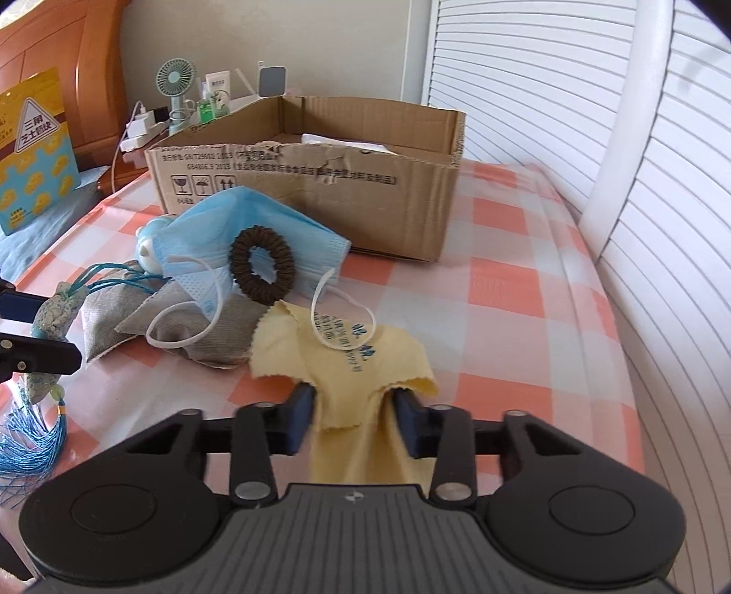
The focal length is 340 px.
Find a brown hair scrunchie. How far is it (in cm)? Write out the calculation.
Pixel: (257, 236)
Edge pixels: (236, 282), (289, 246)
Size in pixels = √((289 - 236)² + (282 - 246)²) = 64 px
Actual size ≈ 4.0 cm
Distance = focal length × actual size / size in pixels = 340 × 4.0 / 64 = 21.2 cm
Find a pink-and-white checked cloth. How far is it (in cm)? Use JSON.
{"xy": [511, 318], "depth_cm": 20.7}
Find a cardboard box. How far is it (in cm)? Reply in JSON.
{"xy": [389, 203], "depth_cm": 21.3}
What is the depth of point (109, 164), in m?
0.655
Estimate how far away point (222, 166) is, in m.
0.223
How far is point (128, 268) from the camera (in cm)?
21.2
